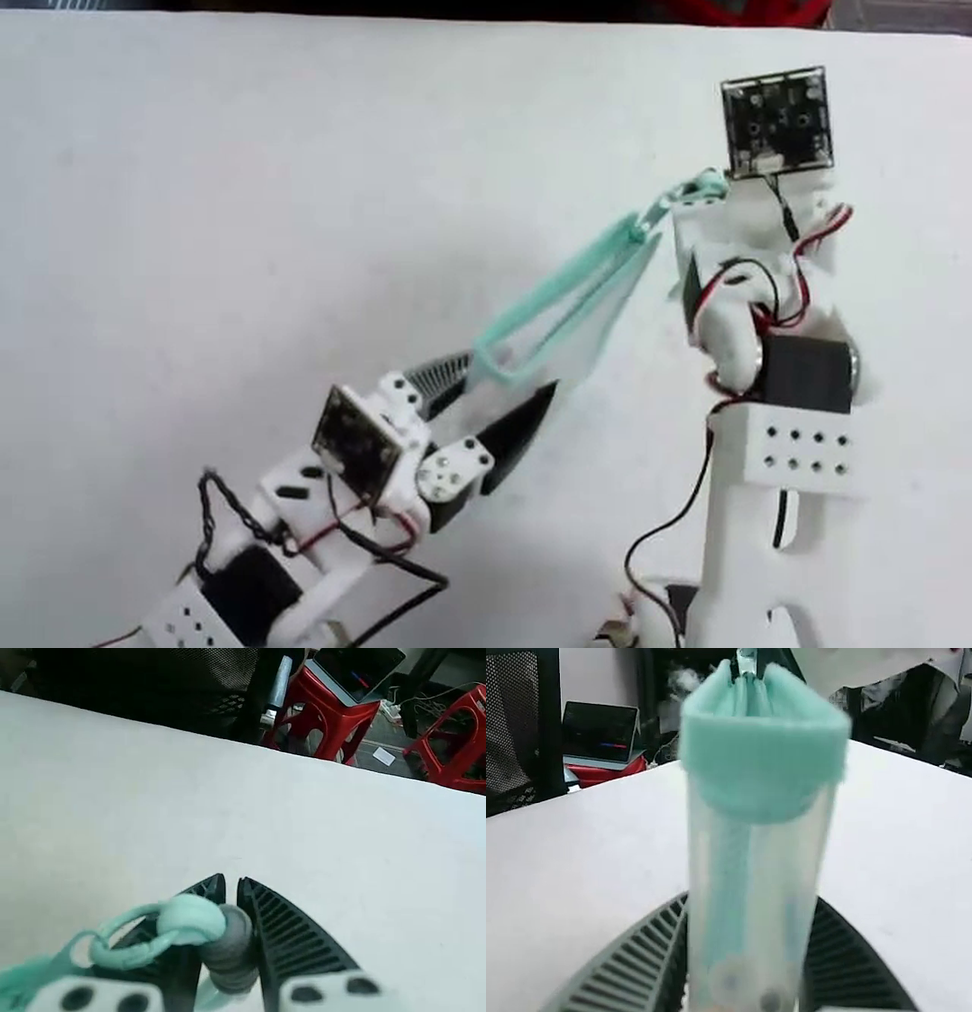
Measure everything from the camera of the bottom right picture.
Say the depth of pixel (x=874, y=903). I need it in mm. Just the number. Answer: 364
In terms of depth, which comes first from the camera: pixel (x=671, y=985) or pixel (x=561, y=867)? Answer: pixel (x=671, y=985)
What is the depth value of pixel (x=531, y=965) (mm)? Just the number. Answer: 293
Tell me the distance between pixel (x=525, y=958) and pixel (x=874, y=903). I need it in mm. Just the number. Answer: 286
Give me the depth of pixel (x=515, y=967). I need it in mm. Just the number. Answer: 291
Find the real distance, not the image one, between pixel (x=576, y=677) and pixel (x=531, y=965). I need it in mm. Just the number. Answer: 2231
Guess how far pixel (x=525, y=958) is from the lens. I need it in mm. Just the number. Answer: 298
